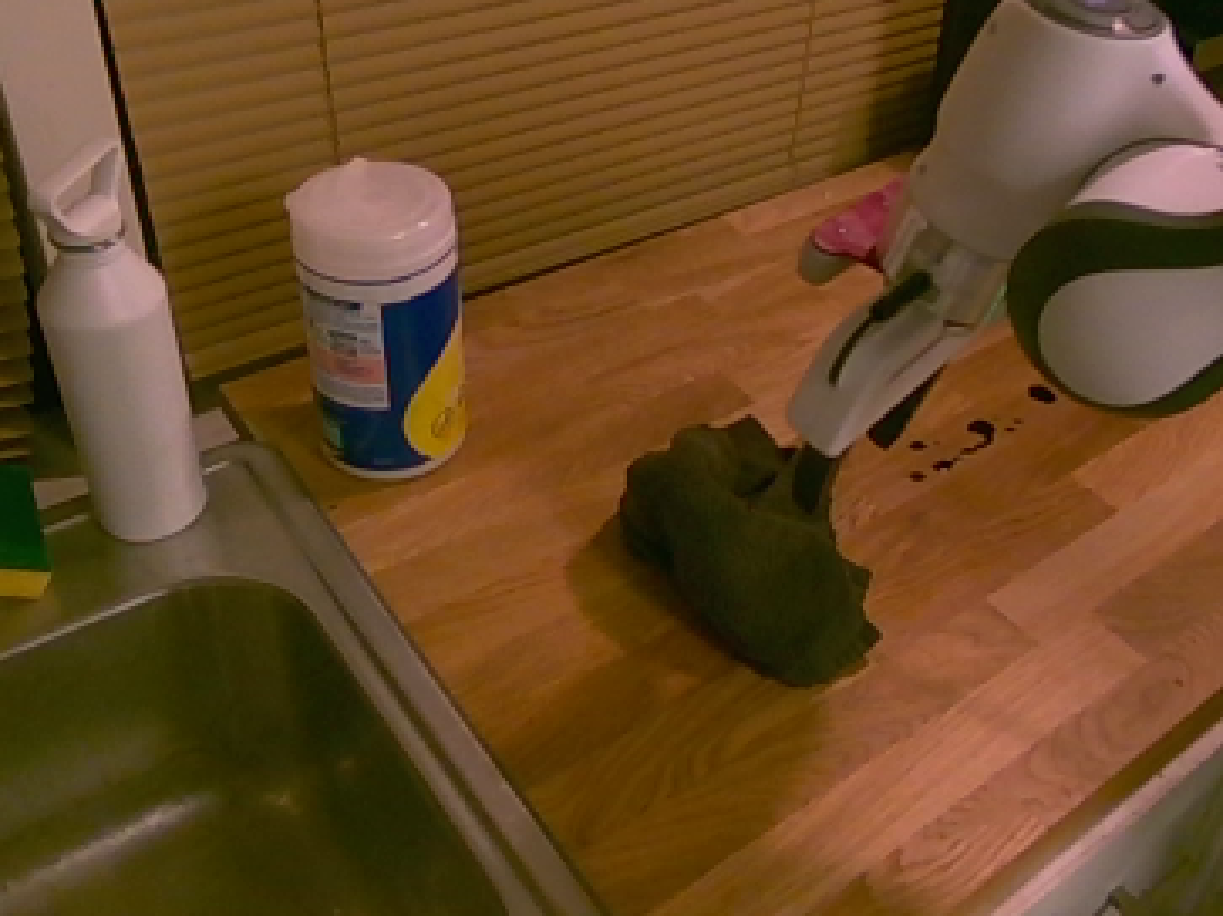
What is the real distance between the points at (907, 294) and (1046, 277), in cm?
12.0
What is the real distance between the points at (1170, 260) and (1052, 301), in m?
0.052
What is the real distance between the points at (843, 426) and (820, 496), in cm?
11.5
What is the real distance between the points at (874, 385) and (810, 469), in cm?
12.4
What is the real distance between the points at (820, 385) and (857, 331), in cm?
4.4
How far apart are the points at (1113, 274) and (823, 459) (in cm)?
26.7
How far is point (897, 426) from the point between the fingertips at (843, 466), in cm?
4.5
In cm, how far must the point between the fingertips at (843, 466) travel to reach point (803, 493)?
5.1
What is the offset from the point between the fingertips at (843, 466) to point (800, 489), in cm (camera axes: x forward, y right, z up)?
-4.1, -2.9, -0.8
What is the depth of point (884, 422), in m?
0.868
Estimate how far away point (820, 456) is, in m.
0.775
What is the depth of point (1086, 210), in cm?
59.3
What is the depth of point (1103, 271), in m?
0.556
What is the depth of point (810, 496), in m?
0.804
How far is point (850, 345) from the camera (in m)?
0.665
